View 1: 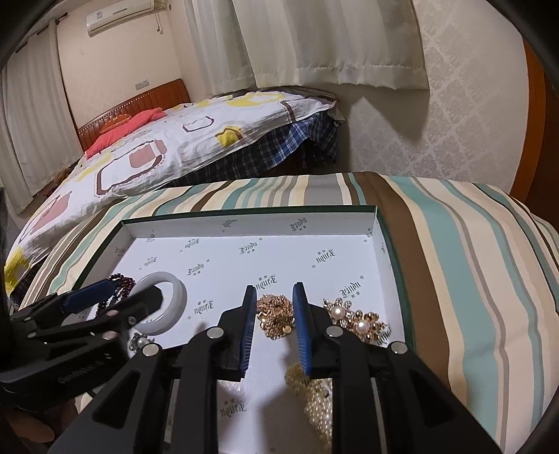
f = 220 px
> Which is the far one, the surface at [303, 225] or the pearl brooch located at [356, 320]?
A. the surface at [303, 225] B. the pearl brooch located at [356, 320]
A
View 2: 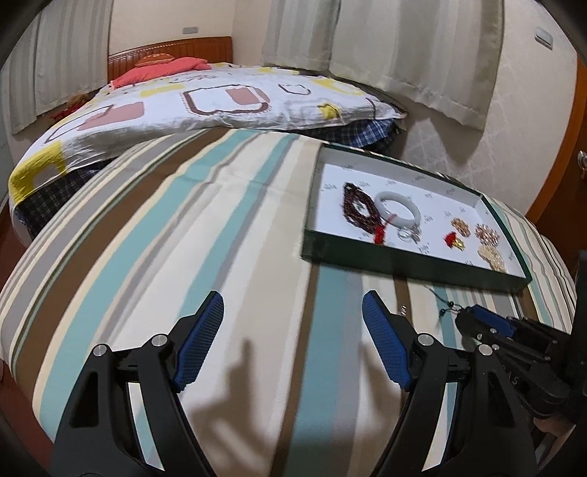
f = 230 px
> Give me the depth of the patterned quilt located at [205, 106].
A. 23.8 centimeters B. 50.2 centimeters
B
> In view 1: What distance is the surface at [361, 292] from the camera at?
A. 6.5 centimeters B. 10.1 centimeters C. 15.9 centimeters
C
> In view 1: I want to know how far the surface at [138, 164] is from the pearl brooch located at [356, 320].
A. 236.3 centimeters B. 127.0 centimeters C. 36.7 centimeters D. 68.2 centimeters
D
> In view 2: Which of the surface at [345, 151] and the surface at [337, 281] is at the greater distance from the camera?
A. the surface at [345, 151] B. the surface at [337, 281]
A
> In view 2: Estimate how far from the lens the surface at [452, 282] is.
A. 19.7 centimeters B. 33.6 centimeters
A
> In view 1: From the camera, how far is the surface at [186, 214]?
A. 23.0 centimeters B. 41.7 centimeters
A
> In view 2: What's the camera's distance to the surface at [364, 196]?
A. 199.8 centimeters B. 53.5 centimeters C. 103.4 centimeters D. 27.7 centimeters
D
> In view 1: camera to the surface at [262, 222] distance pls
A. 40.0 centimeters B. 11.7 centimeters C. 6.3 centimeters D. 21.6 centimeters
D
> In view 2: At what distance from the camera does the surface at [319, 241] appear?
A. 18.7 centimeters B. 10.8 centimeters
A
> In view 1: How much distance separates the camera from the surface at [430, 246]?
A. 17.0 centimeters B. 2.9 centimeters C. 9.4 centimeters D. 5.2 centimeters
A
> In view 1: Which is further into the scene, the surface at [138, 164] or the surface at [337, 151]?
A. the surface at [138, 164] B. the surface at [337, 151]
B
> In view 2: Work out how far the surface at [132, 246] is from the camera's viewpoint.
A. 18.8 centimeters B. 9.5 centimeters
A
